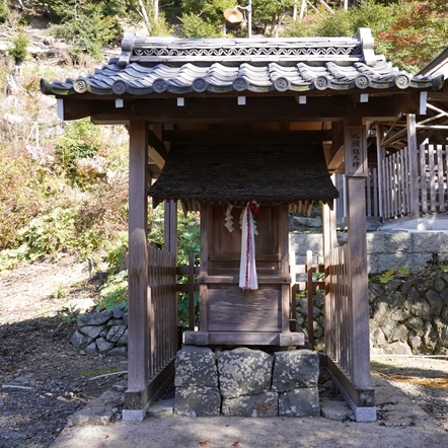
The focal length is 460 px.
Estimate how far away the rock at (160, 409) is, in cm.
500.4
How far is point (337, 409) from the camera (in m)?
4.980
